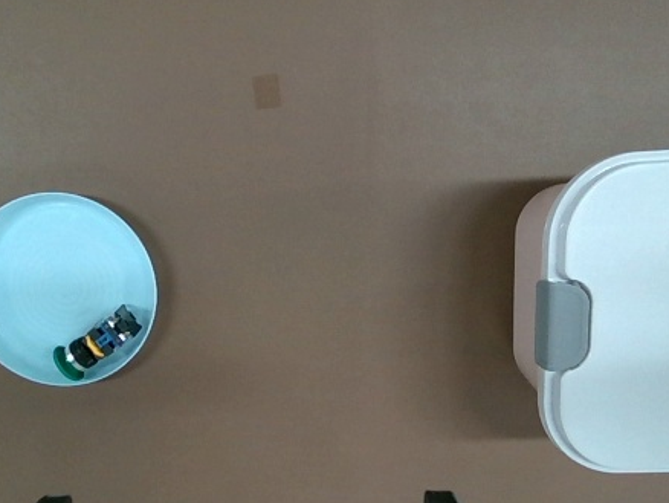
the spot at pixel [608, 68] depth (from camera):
56.6 cm
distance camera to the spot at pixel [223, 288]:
56.4 cm
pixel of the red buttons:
can't see any red buttons
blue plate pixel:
[43, 291]
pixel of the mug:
not in frame
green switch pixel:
[100, 343]
